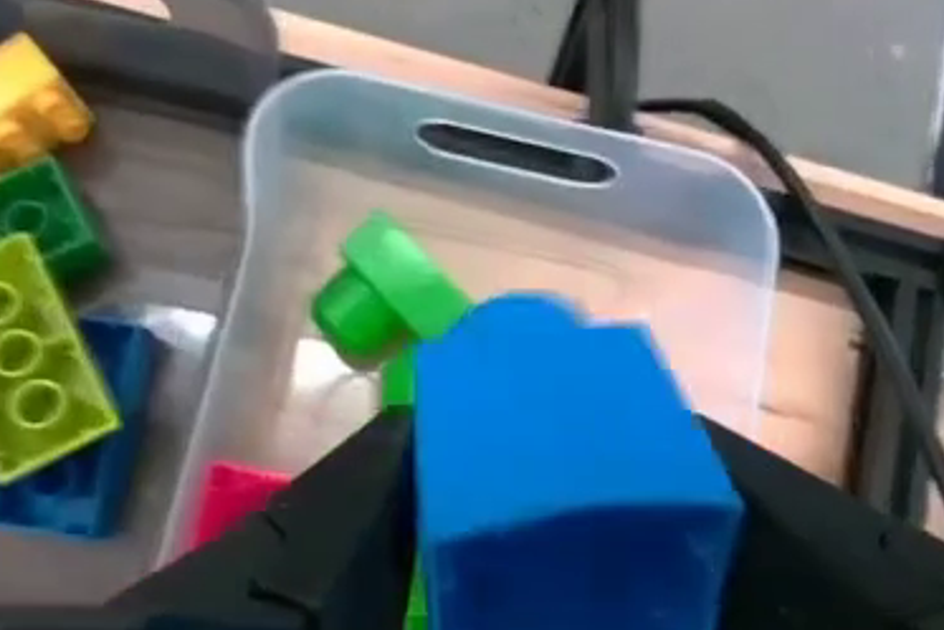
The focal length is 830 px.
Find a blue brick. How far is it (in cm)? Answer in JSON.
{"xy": [558, 514], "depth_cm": 7.8}
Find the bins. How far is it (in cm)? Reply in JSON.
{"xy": [520, 198], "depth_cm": 27.1}
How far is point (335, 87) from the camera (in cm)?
21.6
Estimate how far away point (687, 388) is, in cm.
27.8
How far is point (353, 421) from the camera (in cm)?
27.1
